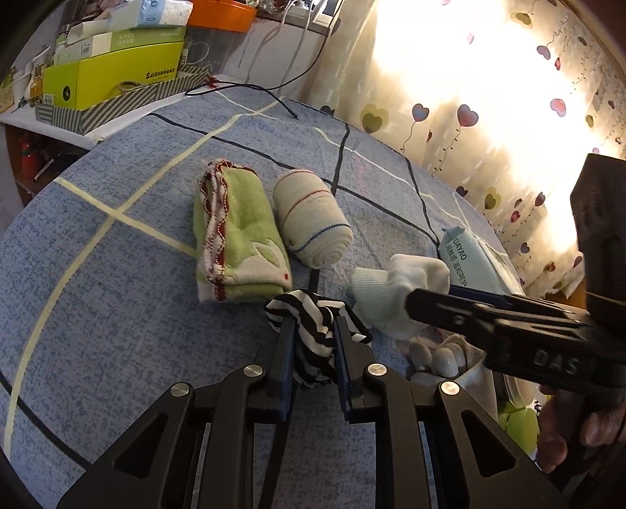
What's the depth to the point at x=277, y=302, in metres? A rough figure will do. 0.12m from the camera.
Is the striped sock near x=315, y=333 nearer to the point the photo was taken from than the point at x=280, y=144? Yes
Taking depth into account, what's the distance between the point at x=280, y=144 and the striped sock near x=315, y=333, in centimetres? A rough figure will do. ~27cm
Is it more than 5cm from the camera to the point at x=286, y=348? Yes
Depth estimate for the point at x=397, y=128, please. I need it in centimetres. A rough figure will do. I'd say 48cm.
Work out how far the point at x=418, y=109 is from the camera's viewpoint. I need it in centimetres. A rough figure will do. Depth: 43cm.
